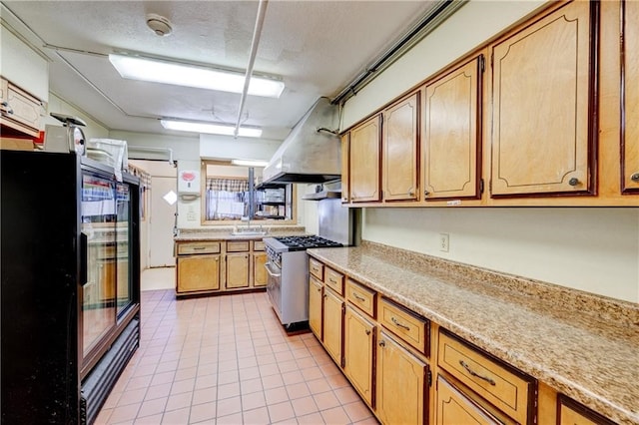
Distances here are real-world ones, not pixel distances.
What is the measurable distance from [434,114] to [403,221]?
0.99m

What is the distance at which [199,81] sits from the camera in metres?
2.40

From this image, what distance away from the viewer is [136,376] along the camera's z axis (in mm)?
2160

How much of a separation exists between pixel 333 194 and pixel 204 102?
1839 mm

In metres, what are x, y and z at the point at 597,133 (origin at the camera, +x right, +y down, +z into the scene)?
(0.93, -0.26, 0.92)

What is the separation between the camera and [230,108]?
336 centimetres

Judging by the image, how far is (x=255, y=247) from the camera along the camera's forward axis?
4.31 metres

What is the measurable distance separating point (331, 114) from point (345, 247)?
1514mm

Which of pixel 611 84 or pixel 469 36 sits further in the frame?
pixel 469 36

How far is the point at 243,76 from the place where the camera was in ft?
7.75

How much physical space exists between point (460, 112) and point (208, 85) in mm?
2109

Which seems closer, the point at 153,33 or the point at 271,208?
the point at 153,33

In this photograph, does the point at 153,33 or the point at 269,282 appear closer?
the point at 153,33

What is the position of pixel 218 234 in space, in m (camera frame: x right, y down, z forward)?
(-1.70, 0.38, 4.61)

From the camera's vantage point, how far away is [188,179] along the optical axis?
4512 mm

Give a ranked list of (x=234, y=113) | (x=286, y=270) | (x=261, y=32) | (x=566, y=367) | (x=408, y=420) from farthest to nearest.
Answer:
1. (x=234, y=113)
2. (x=286, y=270)
3. (x=261, y=32)
4. (x=408, y=420)
5. (x=566, y=367)

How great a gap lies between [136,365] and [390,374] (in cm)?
213

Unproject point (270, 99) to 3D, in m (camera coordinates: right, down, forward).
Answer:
(-0.56, -1.29, 3.12)

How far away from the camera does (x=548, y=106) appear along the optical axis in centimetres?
106

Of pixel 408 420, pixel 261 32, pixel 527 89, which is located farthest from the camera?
pixel 261 32

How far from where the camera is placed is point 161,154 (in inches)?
179

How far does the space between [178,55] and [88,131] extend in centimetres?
241

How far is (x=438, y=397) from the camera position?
1.17 meters
